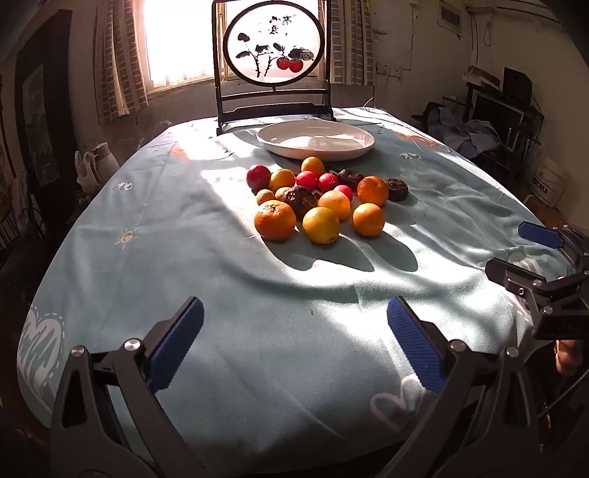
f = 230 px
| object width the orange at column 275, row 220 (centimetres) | 4.4 |
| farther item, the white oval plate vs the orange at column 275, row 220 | white oval plate |
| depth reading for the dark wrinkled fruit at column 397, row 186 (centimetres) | 30.9 |
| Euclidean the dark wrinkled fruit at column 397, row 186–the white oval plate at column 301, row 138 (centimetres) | 28.8 |
